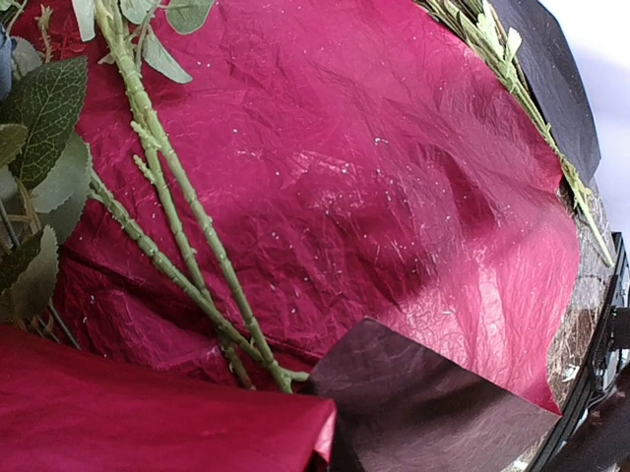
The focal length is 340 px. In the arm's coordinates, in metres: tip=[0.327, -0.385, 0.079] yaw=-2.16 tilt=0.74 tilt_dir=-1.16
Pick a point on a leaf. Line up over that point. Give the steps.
Leaf: pixel (187, 15)
Where the gripper would land: (254, 375)
Gap right in the picture ≈ -0.048 m
Gap up in the picture ≈ 0.165 m
Picture right, in the arm's axes = (cos(yaw), sin(yaw)) = (cos(-2.16), sin(-2.16)) = (-0.556, -0.831)
Picture up, in the arm's axes = (-sin(yaw), cos(yaw)) = (0.831, -0.556)
Move = gap right * picture right + gap up * picture up = -0.048 * (-0.556, -0.831) + 0.165 * (0.831, -0.556) = (0.164, -0.052) m
Target = tip + move = (0.327, -0.385) + (0.164, -0.052) = (0.491, -0.437) m
Distance to move = sqrt(0.164^2 + (-0.052)^2) = 0.172 m
Already lined up (within 0.02 m)? 0.172 >= 0.02, so no
